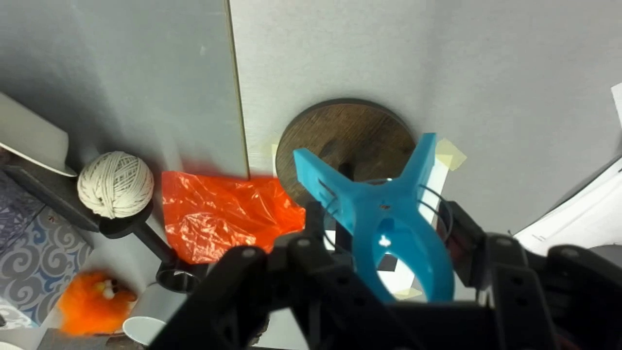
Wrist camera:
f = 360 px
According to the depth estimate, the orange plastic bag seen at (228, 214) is 482mm from the camera.
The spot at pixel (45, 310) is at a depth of 485mm.
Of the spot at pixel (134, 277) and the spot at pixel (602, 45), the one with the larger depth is the spot at pixel (134, 277).
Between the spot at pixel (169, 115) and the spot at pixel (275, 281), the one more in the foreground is the spot at pixel (275, 281).
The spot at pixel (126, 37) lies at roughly 372mm from the camera.
